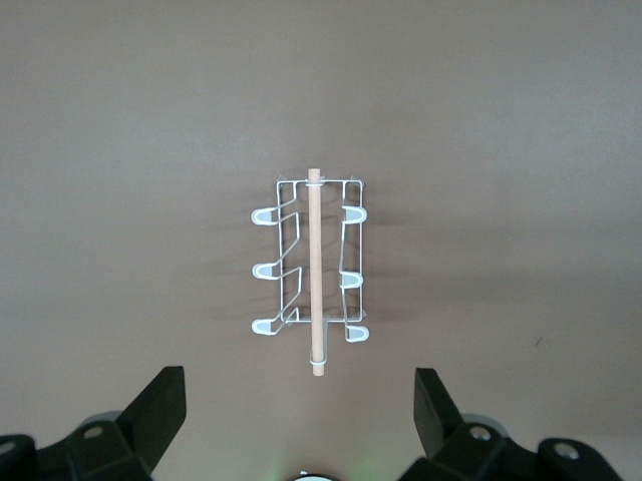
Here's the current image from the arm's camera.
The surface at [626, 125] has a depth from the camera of fifty-eight centimetres.
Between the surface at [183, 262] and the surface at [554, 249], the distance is sixty centimetres.
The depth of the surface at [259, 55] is fifty-eight centimetres.
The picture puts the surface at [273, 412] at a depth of sixty-eight centimetres.
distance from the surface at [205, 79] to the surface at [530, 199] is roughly fifty-four centimetres
